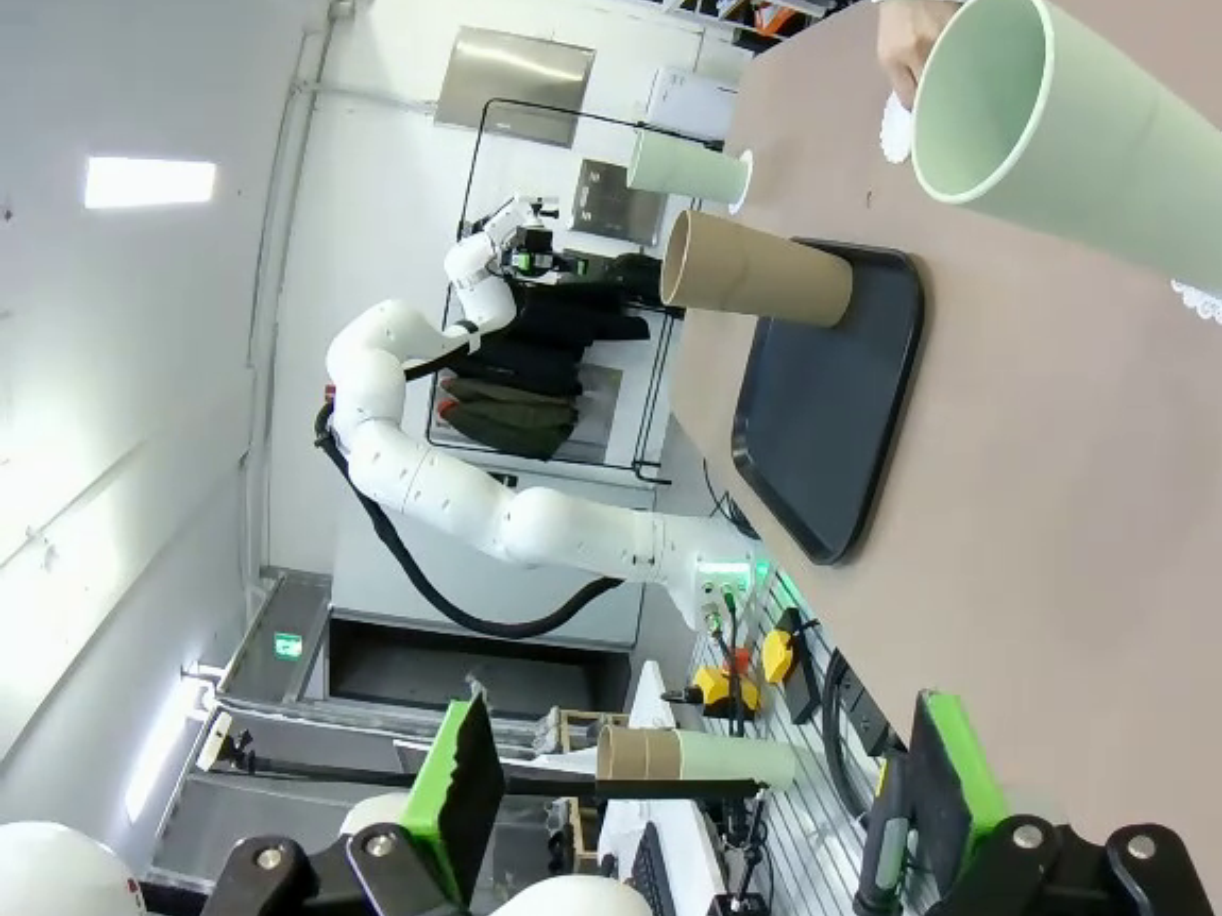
**Would you say the brown cup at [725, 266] is narrower than 12 cm? Answer yes or no.**
yes

**left or right: which way must the black tray at [823, 389] shift to be centred horizontally in the frame?**
left

